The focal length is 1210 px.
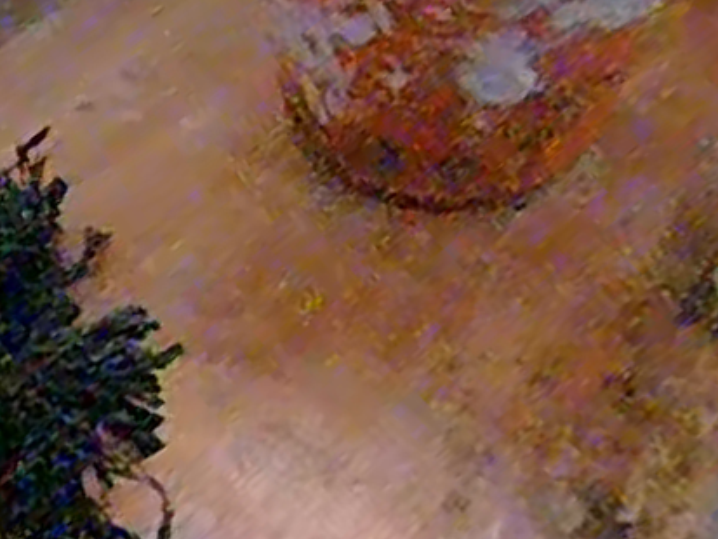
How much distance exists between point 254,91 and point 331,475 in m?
0.213

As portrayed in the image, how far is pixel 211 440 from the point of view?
473 millimetres

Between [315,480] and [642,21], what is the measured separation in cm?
21.4

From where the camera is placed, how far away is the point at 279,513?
46.3 cm

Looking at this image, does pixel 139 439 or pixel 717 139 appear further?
pixel 717 139

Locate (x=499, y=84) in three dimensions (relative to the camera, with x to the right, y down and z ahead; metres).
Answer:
(0.057, -0.076, 0.507)

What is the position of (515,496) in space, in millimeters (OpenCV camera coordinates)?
(58, 85, 475)

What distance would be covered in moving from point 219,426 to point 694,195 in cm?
21.4

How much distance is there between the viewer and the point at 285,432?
0.489 m

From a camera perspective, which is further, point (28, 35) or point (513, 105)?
point (28, 35)

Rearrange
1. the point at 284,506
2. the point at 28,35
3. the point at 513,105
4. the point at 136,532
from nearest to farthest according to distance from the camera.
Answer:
the point at 136,532, the point at 284,506, the point at 513,105, the point at 28,35

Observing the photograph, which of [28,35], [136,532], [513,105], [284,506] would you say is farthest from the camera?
[28,35]

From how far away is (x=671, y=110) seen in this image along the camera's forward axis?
492 mm

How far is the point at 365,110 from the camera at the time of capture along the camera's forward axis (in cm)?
53.9

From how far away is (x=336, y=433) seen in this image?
1.617 feet

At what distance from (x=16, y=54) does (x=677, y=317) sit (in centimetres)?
36.5

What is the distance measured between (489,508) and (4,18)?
37.8cm

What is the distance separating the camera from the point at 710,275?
1.712ft

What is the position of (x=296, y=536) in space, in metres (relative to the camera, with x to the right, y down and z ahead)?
(-0.024, 0.099, 0.457)

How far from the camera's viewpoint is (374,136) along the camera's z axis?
1.802 feet

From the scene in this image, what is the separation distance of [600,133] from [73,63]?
0.287m

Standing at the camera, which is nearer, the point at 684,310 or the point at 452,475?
the point at 452,475

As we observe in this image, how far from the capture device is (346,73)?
20.70 inches
